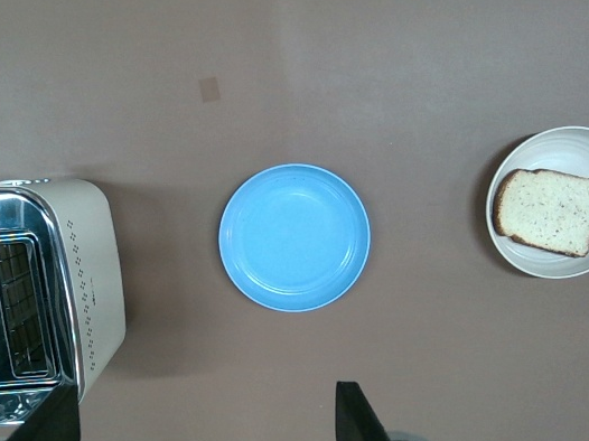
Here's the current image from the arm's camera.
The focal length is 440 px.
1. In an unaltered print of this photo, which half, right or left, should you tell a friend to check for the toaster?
left
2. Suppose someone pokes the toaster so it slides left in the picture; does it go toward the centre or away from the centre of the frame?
away from the centre
